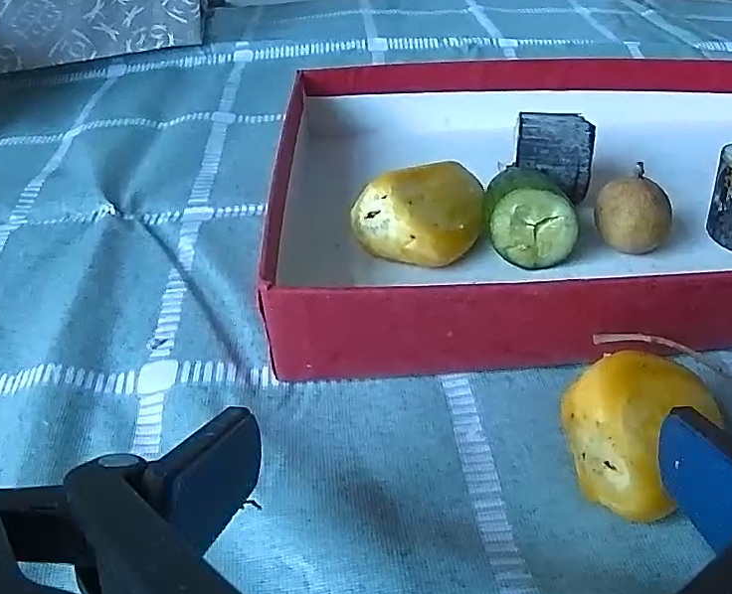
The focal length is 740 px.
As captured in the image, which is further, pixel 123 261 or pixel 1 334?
pixel 123 261

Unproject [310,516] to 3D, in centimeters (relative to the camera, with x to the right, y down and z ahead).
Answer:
(-1.4, 5.4, 17.9)

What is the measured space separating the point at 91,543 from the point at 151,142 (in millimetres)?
319

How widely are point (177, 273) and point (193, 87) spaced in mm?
209

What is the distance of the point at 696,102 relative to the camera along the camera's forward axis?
356mm

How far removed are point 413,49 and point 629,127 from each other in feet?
0.59

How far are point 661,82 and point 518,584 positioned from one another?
293 millimetres

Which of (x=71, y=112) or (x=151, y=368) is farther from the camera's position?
(x=71, y=112)

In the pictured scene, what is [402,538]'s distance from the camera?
0.565 feet

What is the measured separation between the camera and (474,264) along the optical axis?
0.856 feet

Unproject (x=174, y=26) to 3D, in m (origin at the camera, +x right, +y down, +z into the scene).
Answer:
(-0.136, -0.182, 0.477)

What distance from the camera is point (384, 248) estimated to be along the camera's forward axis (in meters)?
0.26

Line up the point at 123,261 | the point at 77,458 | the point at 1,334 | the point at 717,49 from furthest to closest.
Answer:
the point at 717,49, the point at 123,261, the point at 1,334, the point at 77,458

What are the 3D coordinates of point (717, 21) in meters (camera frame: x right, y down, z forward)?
(0.307, -0.243, 0.573)

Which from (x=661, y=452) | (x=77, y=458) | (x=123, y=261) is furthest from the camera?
(x=123, y=261)

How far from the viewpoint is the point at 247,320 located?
246mm

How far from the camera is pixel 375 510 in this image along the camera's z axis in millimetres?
180

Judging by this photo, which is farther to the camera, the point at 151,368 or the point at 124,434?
the point at 151,368

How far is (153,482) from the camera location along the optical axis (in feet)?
0.34

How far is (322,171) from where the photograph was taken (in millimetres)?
323

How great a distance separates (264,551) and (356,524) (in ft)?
0.08

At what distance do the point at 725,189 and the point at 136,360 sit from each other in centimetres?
22.1

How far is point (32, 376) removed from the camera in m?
0.22
